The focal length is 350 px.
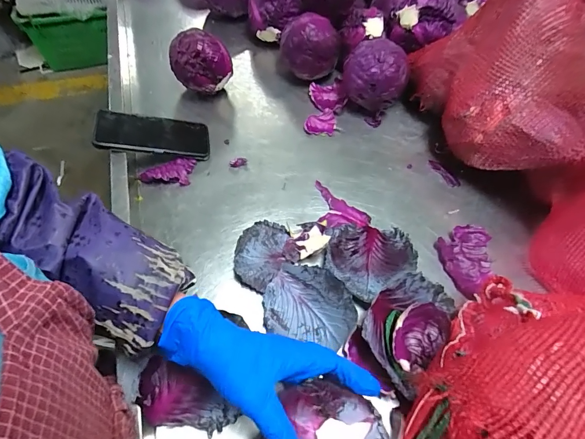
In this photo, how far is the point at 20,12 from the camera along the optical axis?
5.004ft

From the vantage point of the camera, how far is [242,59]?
722 millimetres

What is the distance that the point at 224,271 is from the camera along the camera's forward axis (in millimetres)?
467

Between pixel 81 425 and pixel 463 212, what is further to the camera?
pixel 463 212

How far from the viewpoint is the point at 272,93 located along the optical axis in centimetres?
67.6

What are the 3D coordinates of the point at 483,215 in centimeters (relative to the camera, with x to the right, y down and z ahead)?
(30.1, -0.6, 54.9)

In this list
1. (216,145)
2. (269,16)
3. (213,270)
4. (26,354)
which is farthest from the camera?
(269,16)

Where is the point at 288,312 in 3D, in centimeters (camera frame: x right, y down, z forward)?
(-0.5, 11.6, 43.8)

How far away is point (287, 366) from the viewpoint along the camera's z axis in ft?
0.950

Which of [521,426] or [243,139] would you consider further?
[243,139]

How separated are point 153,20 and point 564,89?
0.945 meters

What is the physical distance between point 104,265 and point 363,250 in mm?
327

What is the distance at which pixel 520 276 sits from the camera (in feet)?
1.593

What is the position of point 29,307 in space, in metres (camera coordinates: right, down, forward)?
(-0.148, 0.049, 0.196)

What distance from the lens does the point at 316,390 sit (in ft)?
1.031

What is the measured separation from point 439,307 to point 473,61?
0.382 m

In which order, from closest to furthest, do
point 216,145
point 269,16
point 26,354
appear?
point 26,354 < point 216,145 < point 269,16

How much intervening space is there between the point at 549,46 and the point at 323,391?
1.798ft

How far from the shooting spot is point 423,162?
59.8 centimetres

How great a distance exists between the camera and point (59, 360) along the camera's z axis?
205 millimetres

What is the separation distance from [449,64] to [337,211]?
315 mm

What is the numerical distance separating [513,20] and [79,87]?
1.853 metres

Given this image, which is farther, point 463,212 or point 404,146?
point 404,146
